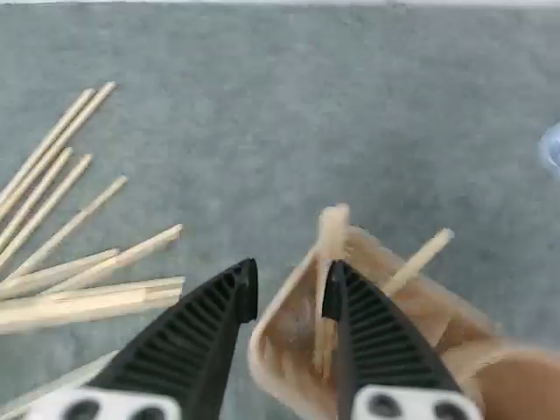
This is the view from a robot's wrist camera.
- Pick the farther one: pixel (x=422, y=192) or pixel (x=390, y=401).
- Of pixel (x=422, y=192) and pixel (x=390, y=401), the one with the larger depth is pixel (x=422, y=192).
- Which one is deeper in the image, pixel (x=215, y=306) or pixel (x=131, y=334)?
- Measured from the camera, the farther of pixel (x=131, y=334) and pixel (x=215, y=306) is pixel (x=131, y=334).
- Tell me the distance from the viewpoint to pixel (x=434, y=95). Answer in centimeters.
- From where the picture was taken, pixel (x=434, y=95) is about 38.0cm away.
